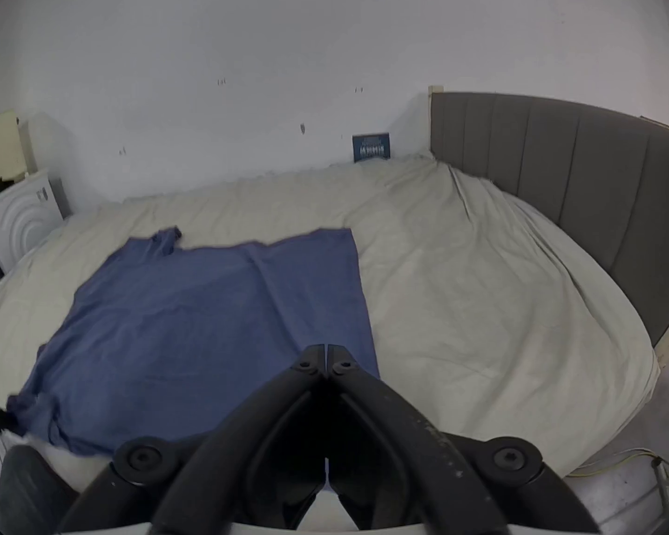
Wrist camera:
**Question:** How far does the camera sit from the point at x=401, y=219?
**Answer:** Around 58.8cm.

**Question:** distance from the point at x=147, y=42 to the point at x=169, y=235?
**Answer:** Roughly 106.7cm in a straight line.

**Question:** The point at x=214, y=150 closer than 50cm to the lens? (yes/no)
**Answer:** No.

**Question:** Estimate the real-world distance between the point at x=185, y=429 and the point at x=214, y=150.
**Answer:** They're about 117.6cm apart.

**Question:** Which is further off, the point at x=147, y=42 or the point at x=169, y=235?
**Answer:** The point at x=147, y=42 lies farther out.

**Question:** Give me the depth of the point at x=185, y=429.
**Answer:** 25.0cm.

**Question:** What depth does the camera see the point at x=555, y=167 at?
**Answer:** 39.8cm, roughly.

